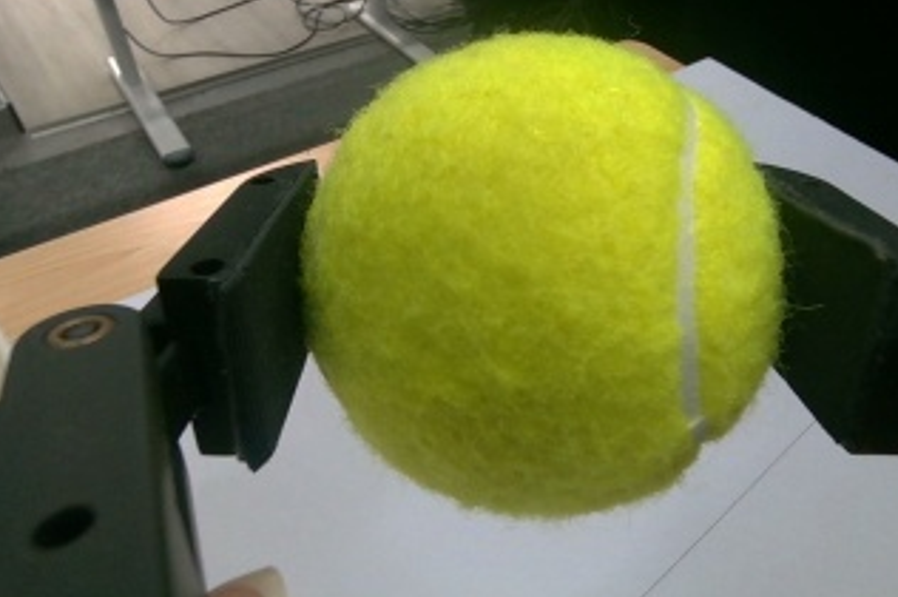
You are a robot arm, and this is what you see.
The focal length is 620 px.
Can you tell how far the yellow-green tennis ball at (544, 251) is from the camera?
~2.8 inches
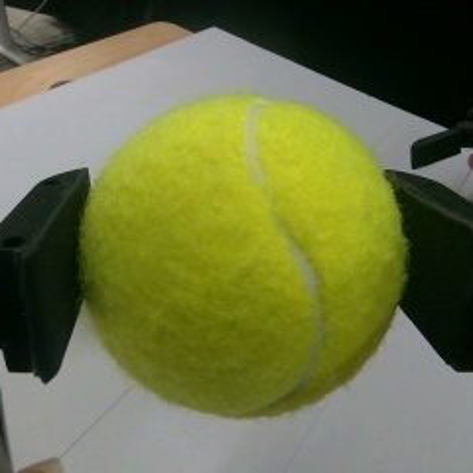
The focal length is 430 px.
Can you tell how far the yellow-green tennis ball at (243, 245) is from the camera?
~2.9 inches
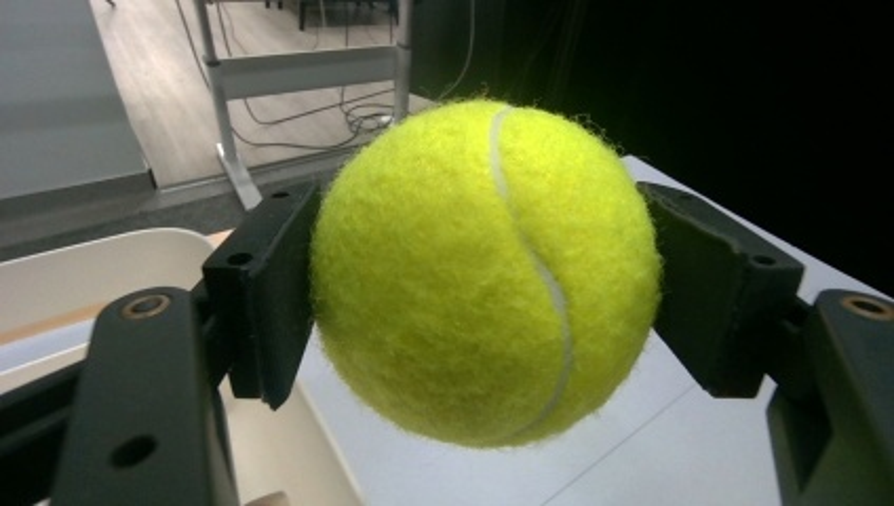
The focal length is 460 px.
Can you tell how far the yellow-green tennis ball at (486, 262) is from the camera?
~2.9 inches
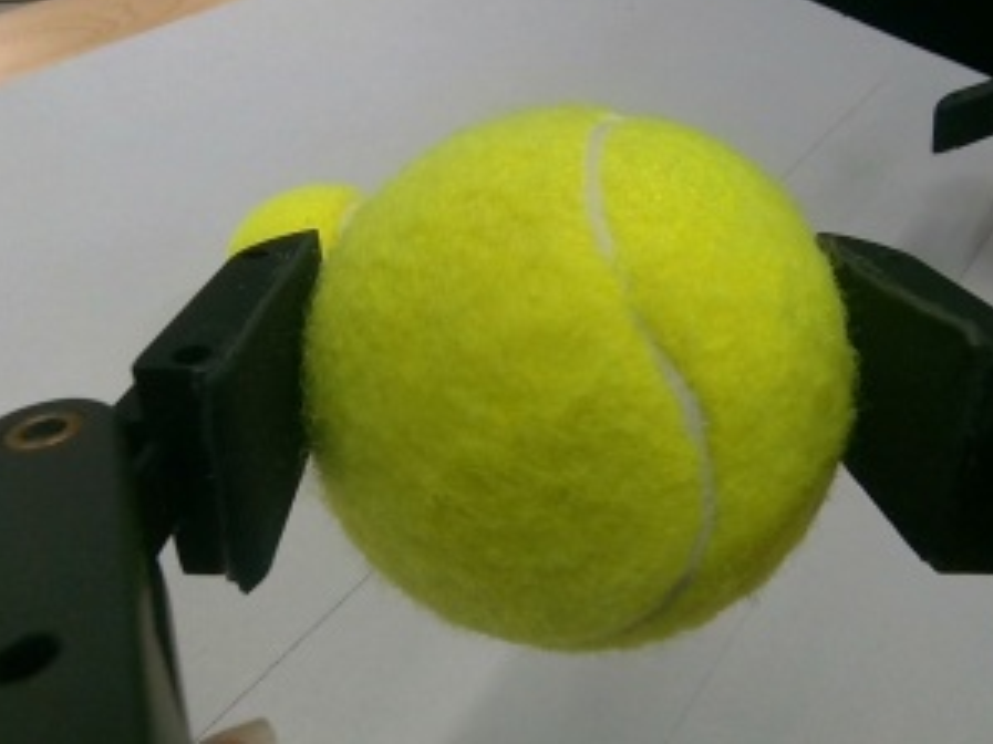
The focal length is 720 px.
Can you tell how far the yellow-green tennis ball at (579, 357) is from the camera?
~2.9 inches
